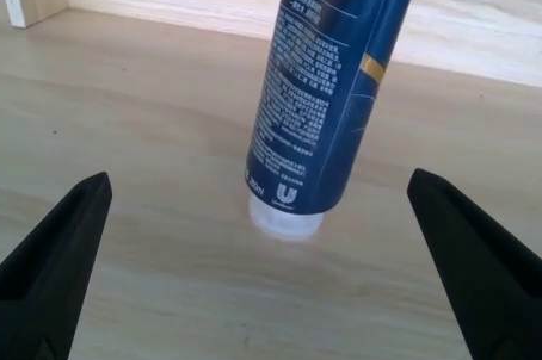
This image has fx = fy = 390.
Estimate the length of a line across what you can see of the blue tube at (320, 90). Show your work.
Real size: about 5.3 cm
Endpoints: (266, 72), (371, 108)
Apparent size = sqrt((371 - 266)^2 + (108 - 72)^2) = 111 px
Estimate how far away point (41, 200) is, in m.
0.243
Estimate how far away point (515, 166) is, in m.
0.321
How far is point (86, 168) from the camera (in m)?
0.269
